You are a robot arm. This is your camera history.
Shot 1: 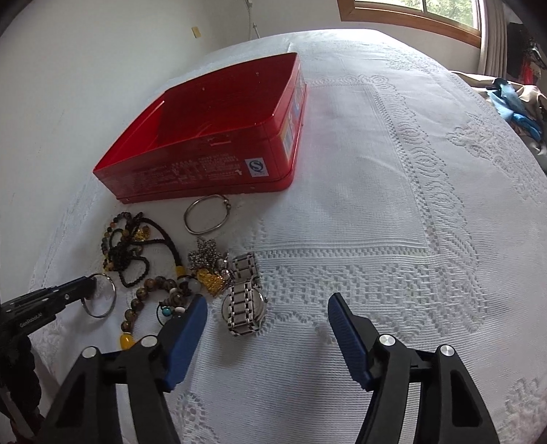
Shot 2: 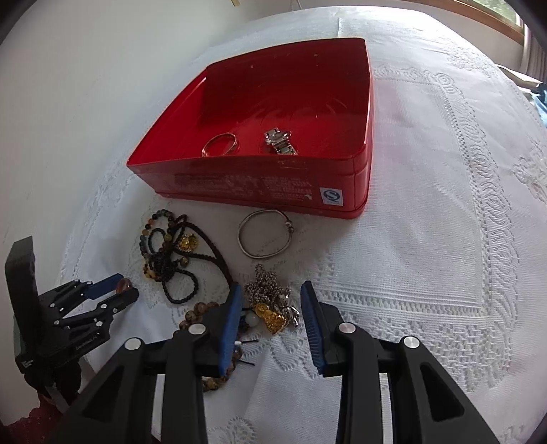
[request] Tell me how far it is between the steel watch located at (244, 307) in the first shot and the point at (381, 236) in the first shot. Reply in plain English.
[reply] That's roughly 10.5 cm.
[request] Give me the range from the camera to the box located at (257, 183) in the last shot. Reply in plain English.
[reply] Its depth is about 16.0 cm.
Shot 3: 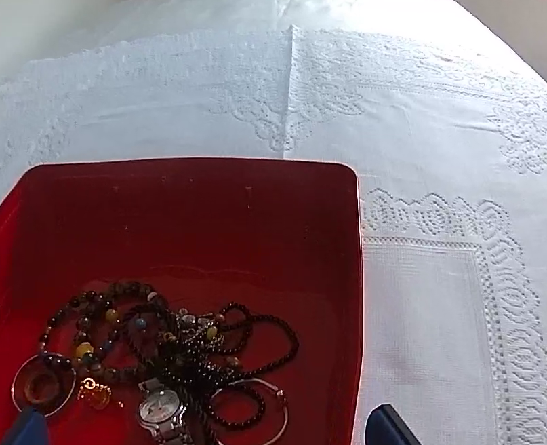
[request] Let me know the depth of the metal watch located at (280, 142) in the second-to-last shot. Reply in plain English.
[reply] Estimated at 20.4 cm.
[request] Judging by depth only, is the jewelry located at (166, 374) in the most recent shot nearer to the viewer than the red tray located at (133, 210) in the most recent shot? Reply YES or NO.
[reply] YES
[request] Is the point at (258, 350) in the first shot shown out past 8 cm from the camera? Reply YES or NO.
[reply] YES
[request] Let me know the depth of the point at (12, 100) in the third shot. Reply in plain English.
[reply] It's roughly 58.0 cm from the lens.
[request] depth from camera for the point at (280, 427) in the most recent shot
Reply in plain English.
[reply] I'd estimate 20.8 cm.
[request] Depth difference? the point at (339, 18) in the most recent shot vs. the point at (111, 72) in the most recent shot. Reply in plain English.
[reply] About 13.8 cm further away.
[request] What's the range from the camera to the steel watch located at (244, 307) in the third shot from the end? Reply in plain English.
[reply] Roughly 12.6 cm.
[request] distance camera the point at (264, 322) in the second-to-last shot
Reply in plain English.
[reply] It's about 14.8 cm away.
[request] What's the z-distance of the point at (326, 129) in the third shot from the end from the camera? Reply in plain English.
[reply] 23.0 cm, roughly.
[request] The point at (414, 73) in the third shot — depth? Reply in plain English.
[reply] Looks like 53.5 cm.
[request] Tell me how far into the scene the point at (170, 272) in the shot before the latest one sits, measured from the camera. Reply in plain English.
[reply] 19.3 cm.
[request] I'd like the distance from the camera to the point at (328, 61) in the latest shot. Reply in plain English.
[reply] 55.5 cm from the camera.
